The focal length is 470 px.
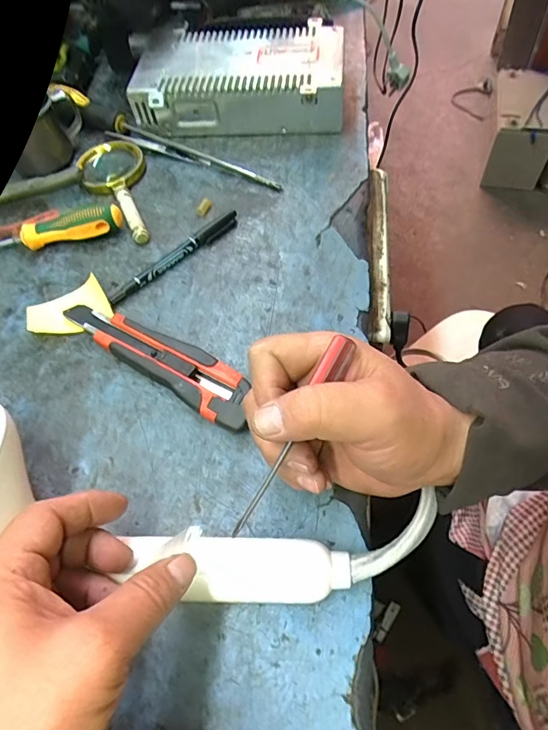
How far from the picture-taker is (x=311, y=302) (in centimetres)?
37.9

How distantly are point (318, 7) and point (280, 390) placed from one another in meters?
0.60

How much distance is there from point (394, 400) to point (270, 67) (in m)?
0.40

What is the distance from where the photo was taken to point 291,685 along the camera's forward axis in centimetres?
25.1

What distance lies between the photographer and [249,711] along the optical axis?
247 millimetres

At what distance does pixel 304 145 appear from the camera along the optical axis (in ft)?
1.58

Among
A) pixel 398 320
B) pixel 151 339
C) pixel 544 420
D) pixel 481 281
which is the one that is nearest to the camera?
pixel 544 420

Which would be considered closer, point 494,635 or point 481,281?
point 494,635

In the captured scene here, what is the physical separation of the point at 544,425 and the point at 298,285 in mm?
209

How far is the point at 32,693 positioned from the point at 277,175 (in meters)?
0.43

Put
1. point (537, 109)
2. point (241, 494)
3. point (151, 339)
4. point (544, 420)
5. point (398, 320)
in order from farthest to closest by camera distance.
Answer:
point (537, 109)
point (398, 320)
point (151, 339)
point (241, 494)
point (544, 420)

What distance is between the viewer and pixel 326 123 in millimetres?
479

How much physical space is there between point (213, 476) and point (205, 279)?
171mm

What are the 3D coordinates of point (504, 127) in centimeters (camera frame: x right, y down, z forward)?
(72.1, -74.5, 145.7)

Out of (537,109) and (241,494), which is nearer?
(241,494)

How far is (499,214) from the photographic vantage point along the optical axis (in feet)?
4.97

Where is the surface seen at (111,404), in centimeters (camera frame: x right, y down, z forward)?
(-11.9, 2.9, 34.6)

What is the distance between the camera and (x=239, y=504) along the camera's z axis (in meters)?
0.30

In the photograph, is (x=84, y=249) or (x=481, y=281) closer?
(x=84, y=249)

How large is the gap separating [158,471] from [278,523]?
8.9cm

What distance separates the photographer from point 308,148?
1.569 ft

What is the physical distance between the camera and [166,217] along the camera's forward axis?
17.48 inches

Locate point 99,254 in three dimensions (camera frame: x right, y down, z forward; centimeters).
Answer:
(-15.6, -10.0, 42.4)
